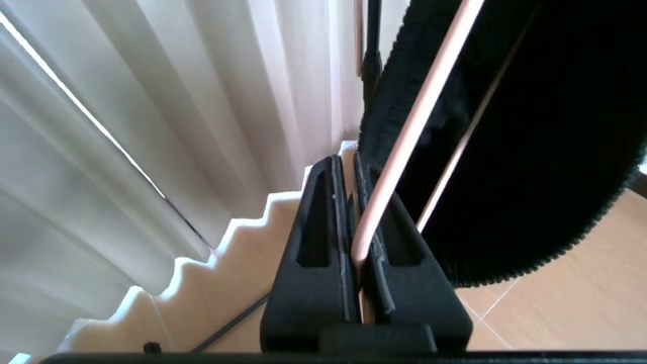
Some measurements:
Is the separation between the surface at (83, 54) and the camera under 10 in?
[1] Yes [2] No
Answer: [2]
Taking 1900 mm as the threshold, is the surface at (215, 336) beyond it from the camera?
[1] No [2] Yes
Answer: [1]
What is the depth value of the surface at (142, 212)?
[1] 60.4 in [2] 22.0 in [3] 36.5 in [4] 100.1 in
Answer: [3]
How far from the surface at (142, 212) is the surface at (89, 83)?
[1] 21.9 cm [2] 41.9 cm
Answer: [2]
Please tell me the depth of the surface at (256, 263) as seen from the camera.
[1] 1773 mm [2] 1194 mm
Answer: [2]
